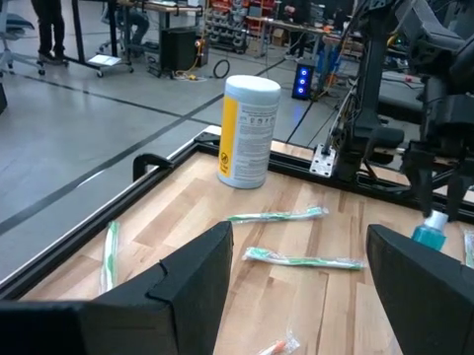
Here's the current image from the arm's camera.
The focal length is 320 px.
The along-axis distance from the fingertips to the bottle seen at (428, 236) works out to 22 centimetres.
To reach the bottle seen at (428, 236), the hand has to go right.
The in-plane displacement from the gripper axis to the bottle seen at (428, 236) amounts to 17 centimetres right and 13 centimetres down.
